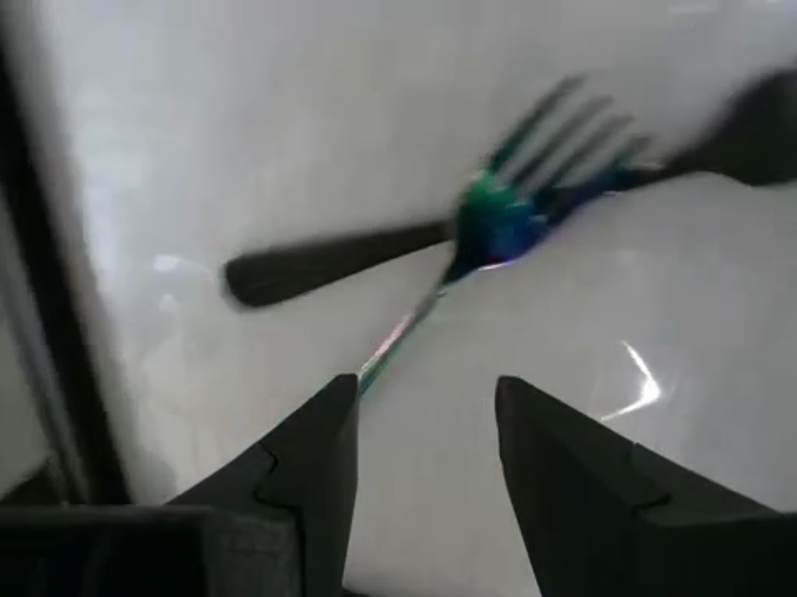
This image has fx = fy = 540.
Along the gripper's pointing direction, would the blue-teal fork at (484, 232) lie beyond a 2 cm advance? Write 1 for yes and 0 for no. 1
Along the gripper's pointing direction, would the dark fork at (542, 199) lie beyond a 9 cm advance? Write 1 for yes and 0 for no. 0
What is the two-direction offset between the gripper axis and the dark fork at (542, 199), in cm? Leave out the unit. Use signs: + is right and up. (3.0, 3.4)
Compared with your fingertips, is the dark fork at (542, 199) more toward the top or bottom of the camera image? top
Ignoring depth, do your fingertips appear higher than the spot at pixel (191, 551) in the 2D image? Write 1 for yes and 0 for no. 1
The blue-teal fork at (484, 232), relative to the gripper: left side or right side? right
